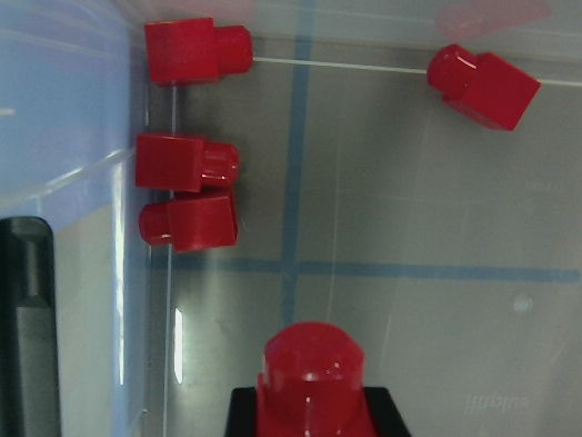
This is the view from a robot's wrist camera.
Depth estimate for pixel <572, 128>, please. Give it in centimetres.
That's 34.2 cm.

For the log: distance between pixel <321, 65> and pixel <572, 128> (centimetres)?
Looks like 16.8 cm.

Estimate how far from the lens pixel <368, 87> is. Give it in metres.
0.325 m, roughly.

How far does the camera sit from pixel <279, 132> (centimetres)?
32.7 cm from the camera.

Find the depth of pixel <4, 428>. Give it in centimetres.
Around 17.2 cm.

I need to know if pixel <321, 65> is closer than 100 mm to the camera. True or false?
False

